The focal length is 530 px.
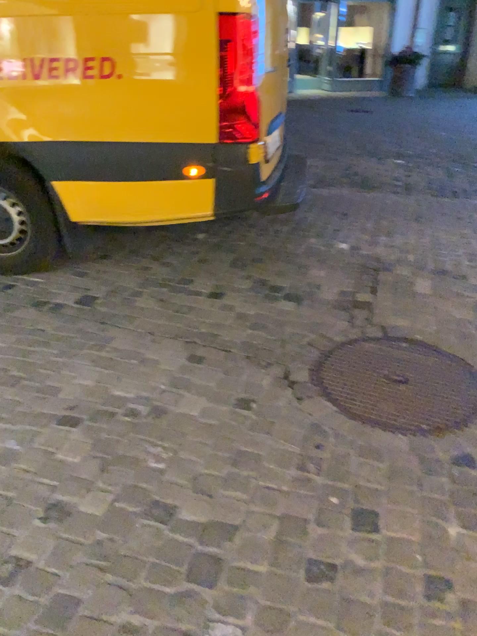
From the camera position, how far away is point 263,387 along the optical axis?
2.22 meters

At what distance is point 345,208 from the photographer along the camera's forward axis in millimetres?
4418

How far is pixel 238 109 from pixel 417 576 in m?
2.11

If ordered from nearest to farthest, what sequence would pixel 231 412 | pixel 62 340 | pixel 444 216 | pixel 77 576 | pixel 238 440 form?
pixel 77 576
pixel 238 440
pixel 231 412
pixel 62 340
pixel 444 216

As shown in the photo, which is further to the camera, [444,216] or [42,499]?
[444,216]

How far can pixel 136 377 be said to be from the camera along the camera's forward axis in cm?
228

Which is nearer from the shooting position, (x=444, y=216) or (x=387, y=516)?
(x=387, y=516)

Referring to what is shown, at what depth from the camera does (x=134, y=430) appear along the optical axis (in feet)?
6.42

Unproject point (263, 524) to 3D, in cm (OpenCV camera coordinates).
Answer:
(8, 64, 157)

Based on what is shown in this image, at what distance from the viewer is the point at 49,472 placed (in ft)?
5.73

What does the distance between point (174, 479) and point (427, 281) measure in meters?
2.07

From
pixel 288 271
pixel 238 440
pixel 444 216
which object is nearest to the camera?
pixel 238 440

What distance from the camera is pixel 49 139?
2.75m

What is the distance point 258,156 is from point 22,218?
4.69ft

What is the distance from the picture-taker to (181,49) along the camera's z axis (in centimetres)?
248

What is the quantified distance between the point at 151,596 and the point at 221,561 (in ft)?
0.68

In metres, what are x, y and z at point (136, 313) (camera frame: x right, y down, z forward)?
(-0.54, 0.01, 2.81)

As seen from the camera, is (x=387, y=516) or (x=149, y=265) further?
(x=149, y=265)

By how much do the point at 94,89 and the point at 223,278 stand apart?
1227 mm

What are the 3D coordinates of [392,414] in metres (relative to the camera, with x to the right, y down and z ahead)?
(0.61, 0.41, 2.07)

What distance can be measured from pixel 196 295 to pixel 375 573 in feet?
6.07

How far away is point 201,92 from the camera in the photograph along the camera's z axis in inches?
101

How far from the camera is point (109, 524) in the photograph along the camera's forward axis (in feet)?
5.12
